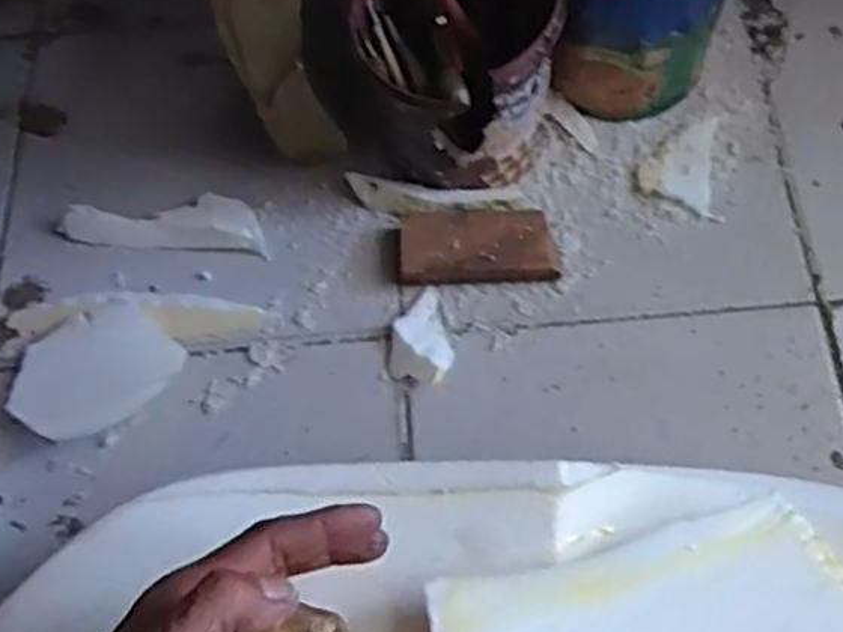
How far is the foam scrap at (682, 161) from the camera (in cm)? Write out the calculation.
Endpoints: (706, 116), (705, 218)
Physical size ≈ 7.8 cm
Size in pixels = √((706 - 705)² + (218 - 116)²) = 102 px
Focal length ≈ 920 px
Depth = focal length × physical size / size in pixels = 920 × 7.8 / 102 = 70.4 cm
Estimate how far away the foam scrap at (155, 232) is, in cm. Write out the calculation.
Endpoints: (56, 225), (266, 240)
Physical size ≈ 15.7 cm
Size in pixels = √((266 - 56)² + (240 - 225)²) = 211 px
Depth = focal length × physical size / size in pixels = 920 × 15.7 / 211 = 68.5 cm
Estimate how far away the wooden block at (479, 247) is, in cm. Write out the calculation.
Endpoints: (396, 248), (556, 244)
Physical size ≈ 11.6 cm
Size in pixels = √((556 - 396)² + (248 - 244)²) = 160 px
Depth = focal length × physical size / size in pixels = 920 × 11.6 / 160 = 66.7 cm
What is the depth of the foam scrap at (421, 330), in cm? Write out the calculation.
Endpoints: (426, 287), (426, 384)
Physical size ≈ 6.8 cm
Size in pixels = 384 - 287 = 97 px
Depth = focal length × physical size / size in pixels = 920 × 6.8 / 97 = 64.5 cm
